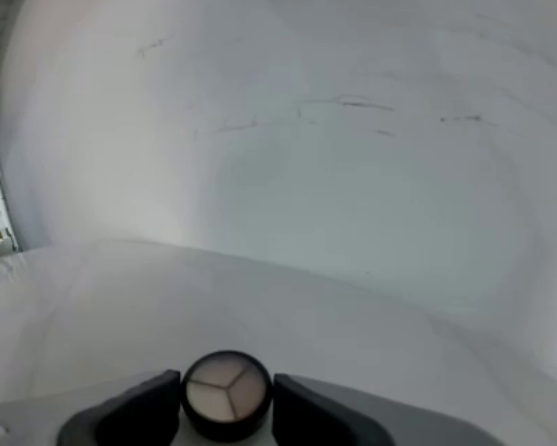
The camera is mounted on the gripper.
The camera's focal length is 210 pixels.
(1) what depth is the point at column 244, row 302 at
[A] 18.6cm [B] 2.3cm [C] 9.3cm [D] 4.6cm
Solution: A
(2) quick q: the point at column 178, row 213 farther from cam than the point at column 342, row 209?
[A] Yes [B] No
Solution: A
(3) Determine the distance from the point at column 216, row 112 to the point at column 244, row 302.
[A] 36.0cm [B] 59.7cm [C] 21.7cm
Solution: C
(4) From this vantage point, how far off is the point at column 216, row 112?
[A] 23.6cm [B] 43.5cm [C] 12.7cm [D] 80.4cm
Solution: A
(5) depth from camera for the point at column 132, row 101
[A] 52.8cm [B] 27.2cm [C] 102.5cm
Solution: B
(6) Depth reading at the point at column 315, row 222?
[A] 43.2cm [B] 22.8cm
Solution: B
